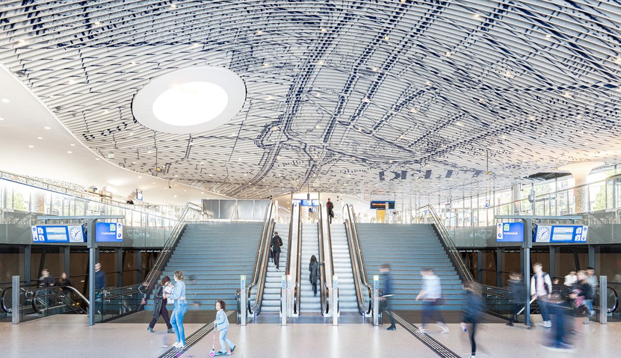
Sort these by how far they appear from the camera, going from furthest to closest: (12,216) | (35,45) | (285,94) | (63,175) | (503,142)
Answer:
(63,175)
(503,142)
(285,94)
(12,216)
(35,45)

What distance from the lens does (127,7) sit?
10.5 m

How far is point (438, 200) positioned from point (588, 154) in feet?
82.9

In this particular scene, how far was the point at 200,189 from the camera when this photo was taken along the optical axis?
41938 mm

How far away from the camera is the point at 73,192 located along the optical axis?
95.8 feet

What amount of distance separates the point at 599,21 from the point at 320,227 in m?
11.3

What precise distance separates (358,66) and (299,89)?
2.99m

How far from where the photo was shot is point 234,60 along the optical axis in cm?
1474

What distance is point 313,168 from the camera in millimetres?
33188

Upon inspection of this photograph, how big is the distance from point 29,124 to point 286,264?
351 inches

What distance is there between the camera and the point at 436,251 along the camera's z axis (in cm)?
1920

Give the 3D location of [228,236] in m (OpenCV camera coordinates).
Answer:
(-3.01, 2.13, 21.06)

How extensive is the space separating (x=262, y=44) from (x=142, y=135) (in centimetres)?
954

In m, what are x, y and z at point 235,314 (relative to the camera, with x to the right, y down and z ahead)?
(-1.86, 3.35, 14.12)

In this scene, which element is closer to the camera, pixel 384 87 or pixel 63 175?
pixel 384 87

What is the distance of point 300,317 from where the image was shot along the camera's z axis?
44.6ft

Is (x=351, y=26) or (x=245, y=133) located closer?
(x=351, y=26)

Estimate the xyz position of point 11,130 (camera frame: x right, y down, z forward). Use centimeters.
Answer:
(-961, -154, 1834)

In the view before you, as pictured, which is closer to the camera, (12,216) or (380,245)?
(12,216)

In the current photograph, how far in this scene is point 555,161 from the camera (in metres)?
26.3

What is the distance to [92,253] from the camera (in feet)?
41.8

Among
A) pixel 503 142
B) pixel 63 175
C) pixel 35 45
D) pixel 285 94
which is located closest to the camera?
pixel 35 45

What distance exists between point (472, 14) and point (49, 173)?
24149 millimetres
